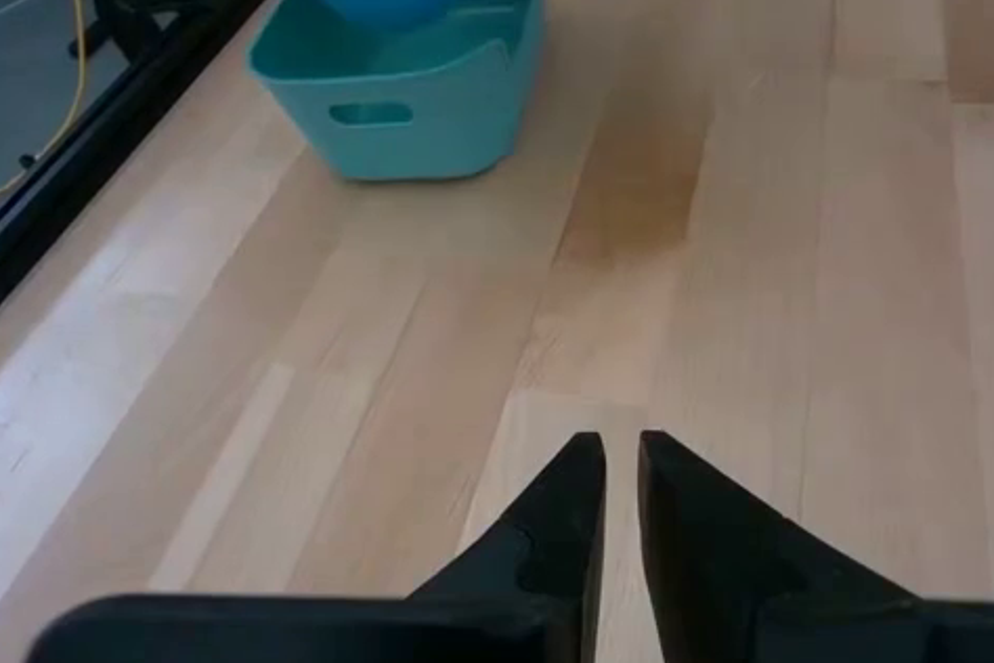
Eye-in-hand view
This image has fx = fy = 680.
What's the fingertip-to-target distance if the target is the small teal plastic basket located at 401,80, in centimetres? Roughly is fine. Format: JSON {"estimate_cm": 18}
